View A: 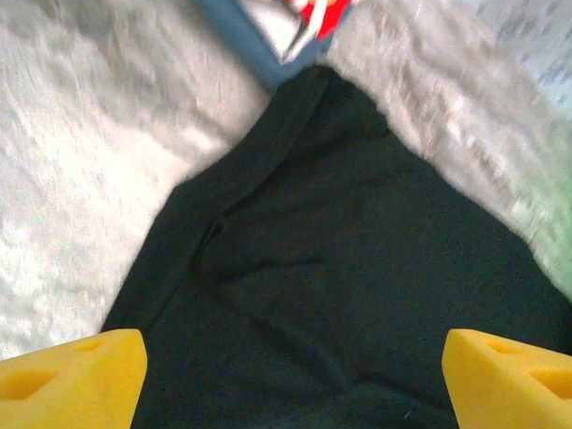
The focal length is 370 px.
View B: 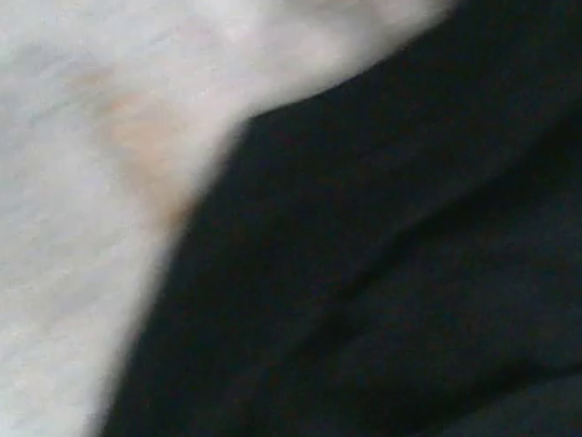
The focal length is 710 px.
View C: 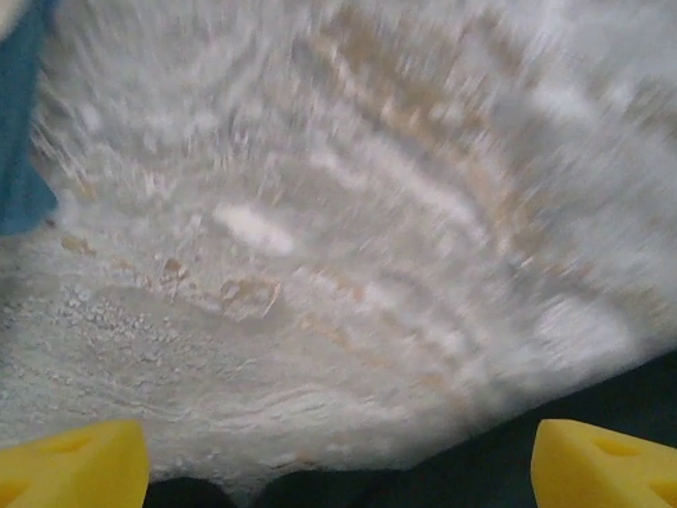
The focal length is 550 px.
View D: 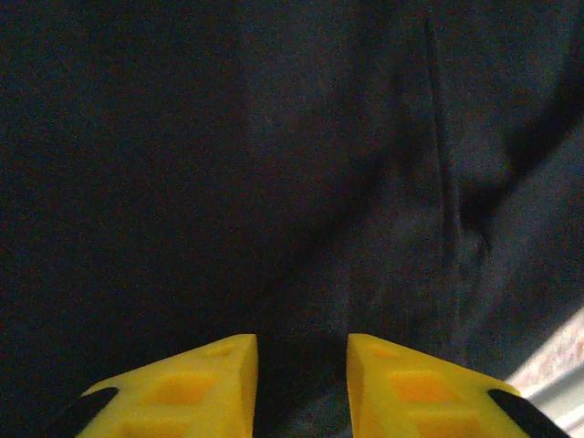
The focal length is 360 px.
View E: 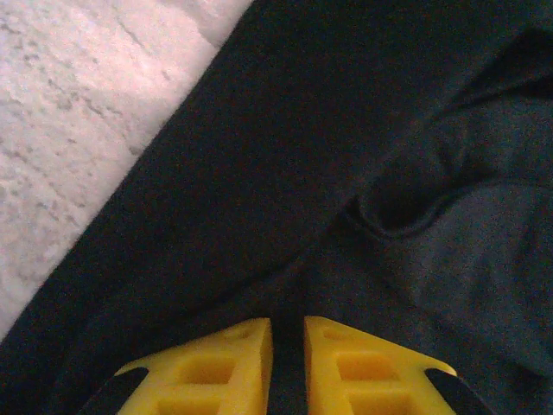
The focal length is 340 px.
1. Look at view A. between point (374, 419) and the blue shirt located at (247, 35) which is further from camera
Looks like point (374, 419).
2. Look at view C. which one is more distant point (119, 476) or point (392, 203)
The more distant is point (392, 203).
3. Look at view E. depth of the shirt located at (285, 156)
9 centimeters or so.
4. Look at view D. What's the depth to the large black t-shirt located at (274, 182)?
Roughly 9 centimeters from the viewpoint.
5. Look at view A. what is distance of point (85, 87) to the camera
It's 27 centimeters away.
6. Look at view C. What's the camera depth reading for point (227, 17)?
About 20 centimeters from the camera.
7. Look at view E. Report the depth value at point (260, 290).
9 centimeters.
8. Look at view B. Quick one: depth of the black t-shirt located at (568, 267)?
About 23 centimeters from the camera.
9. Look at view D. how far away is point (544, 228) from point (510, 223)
Around 2 centimeters, point to point.
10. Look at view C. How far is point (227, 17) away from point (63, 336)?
The distance is about 13 centimeters.
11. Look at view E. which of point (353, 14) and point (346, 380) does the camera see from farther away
Point (353, 14) sits farther back.
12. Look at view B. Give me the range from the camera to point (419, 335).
I'd estimate 21 centimeters.
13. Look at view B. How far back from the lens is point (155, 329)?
About 19 centimeters from the camera.
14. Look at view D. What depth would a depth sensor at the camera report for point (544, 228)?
About 12 centimeters from the camera.
